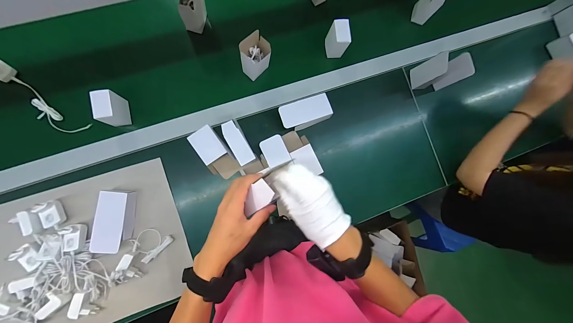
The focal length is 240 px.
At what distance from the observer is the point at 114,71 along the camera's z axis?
695 mm

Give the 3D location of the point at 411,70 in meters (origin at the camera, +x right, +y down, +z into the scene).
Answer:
(0.394, -0.287, 0.762)

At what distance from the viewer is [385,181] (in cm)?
83.7

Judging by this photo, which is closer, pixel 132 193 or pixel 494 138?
pixel 132 193

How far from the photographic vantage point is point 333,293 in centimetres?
34.2

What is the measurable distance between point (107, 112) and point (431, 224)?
4.137 feet

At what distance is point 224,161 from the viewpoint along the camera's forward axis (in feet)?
2.164

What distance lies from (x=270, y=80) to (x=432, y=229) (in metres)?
0.972

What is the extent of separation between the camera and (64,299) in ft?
1.858

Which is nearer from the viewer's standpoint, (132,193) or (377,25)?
(132,193)

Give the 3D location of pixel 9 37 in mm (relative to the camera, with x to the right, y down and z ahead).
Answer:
(-707, -317, 617)

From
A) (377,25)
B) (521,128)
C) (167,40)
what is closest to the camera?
(521,128)

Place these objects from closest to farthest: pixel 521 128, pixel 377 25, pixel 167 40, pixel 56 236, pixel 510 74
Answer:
pixel 56 236, pixel 521 128, pixel 167 40, pixel 377 25, pixel 510 74

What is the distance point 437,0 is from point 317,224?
2.665ft

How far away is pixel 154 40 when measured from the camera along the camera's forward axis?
73.4 centimetres

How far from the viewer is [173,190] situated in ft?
2.120

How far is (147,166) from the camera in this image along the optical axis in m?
0.731

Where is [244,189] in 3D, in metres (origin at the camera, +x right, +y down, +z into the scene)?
(-0.066, 0.044, 0.381)

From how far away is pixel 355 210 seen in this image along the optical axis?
35.39 inches

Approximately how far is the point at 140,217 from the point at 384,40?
3.134 ft

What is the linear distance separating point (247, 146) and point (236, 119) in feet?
0.360

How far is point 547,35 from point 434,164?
2.251ft

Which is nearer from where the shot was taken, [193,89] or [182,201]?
[182,201]
